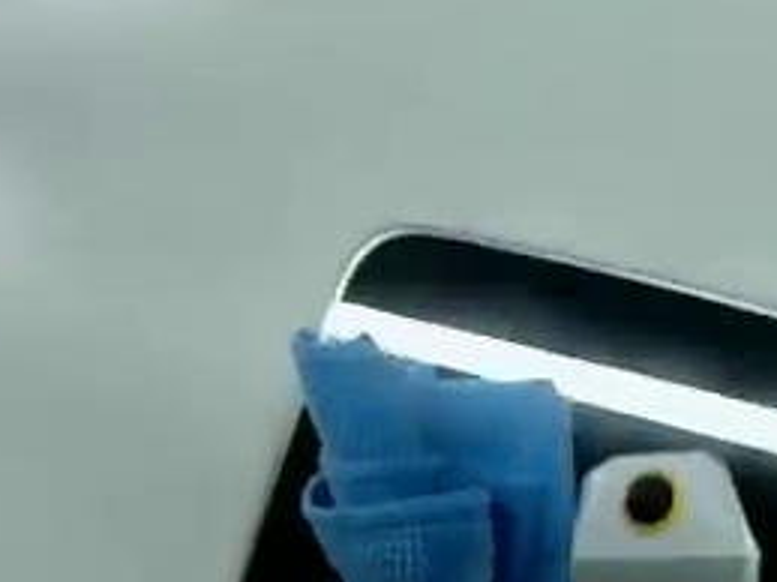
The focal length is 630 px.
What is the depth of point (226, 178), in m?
0.190
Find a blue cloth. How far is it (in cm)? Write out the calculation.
Pixel: (439, 502)
Opposite edges: (305, 506), (572, 519)
Size in pixels = √((572 − 305)² + (519 − 506)²) = 267 px
True size ≈ 4.5 cm
Distance = focal length × true size ÷ size in pixels = 630 × 4.5 ÷ 267 = 10.6 cm
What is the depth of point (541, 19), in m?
0.163
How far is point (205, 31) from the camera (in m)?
0.215
